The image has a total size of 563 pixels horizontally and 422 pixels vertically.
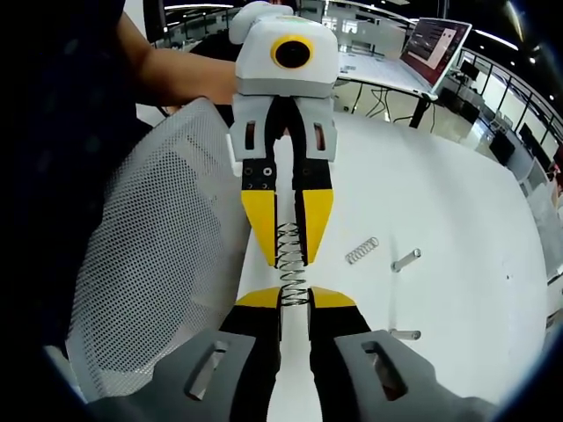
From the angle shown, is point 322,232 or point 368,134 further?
point 368,134

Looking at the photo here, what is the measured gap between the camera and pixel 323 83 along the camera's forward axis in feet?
0.379

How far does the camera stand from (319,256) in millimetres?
238

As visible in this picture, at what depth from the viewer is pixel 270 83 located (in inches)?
4.47

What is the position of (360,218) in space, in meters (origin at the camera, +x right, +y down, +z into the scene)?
(0.110, 0.018, 0.271)

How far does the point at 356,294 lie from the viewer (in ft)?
0.675

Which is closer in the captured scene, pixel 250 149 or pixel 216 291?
pixel 250 149

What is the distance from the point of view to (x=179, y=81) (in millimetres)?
171

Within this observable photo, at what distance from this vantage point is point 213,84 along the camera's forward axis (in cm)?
18.7

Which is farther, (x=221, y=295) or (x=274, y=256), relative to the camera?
(x=221, y=295)

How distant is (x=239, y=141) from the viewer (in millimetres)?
119

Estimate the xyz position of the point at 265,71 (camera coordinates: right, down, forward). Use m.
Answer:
(-0.016, -0.093, 0.103)

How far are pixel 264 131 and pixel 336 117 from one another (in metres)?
0.401

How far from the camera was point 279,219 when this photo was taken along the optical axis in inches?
10.68

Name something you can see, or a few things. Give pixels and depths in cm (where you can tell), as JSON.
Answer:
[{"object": "loose spring", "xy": [361, 251], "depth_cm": 23.9}, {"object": "mesh chair", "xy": [150, 247]}]

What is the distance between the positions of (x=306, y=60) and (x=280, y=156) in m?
0.258

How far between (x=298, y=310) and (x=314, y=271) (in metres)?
0.055

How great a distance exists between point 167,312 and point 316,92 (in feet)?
0.859
